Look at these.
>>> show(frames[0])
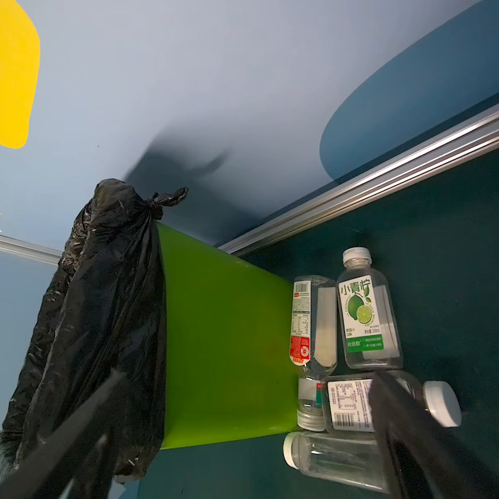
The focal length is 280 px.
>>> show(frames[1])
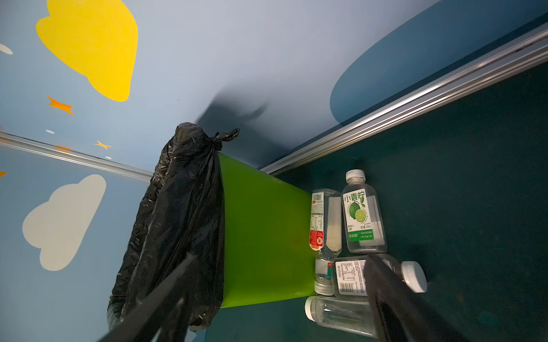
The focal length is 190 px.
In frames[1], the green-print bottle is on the right.
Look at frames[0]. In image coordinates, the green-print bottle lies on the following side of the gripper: right.
